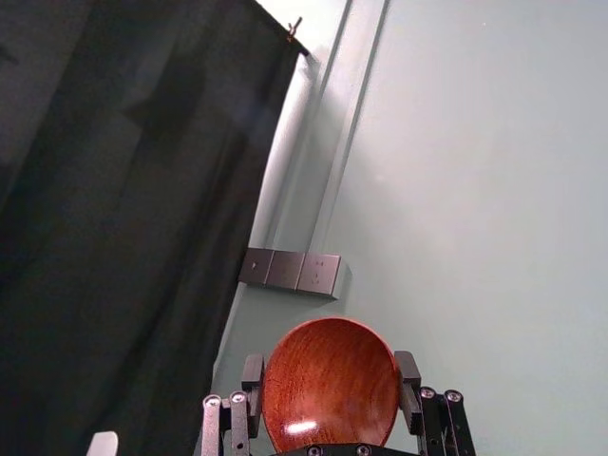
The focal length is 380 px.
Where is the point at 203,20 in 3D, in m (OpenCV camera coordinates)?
(-0.244, -0.511, 0.909)

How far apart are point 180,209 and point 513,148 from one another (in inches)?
27.72

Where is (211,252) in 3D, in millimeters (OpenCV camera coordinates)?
(-219, 55, 890)

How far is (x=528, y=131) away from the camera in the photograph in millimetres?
718

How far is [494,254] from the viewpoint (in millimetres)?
669

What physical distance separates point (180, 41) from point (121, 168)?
1.121 ft

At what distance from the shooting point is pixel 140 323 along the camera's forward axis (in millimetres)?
765

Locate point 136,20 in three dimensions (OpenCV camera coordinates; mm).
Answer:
(-352, -440, 782)

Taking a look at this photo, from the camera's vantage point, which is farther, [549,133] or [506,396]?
[549,133]

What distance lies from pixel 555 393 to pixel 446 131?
1.747 feet

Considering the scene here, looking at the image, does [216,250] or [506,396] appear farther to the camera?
[216,250]

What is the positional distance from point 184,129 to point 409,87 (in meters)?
0.551

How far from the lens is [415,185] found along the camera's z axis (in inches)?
31.70

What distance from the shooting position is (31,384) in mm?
637

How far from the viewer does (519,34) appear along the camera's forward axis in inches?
31.88

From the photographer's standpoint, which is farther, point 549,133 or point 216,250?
point 216,250

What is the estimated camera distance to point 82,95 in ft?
2.313

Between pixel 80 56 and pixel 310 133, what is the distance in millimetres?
559

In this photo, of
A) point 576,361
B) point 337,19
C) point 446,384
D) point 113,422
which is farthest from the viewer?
point 337,19

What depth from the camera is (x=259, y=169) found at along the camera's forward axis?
3.379 feet

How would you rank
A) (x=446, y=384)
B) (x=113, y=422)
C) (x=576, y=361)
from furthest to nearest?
(x=113, y=422)
(x=446, y=384)
(x=576, y=361)

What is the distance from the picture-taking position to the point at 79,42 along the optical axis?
27.55 inches

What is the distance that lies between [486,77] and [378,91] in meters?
0.258
